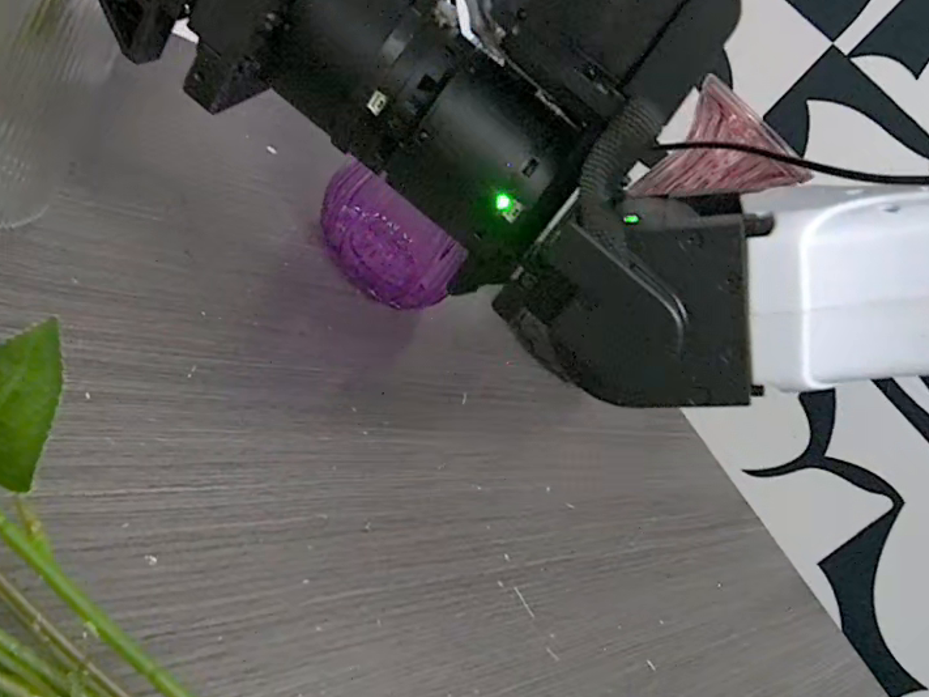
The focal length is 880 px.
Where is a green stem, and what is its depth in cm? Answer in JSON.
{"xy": [173, 691], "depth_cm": 24.3}
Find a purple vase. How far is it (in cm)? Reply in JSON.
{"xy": [391, 249], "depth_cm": 54.4}
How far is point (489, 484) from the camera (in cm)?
50.1
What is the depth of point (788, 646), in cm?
60.7
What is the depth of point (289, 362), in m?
0.454
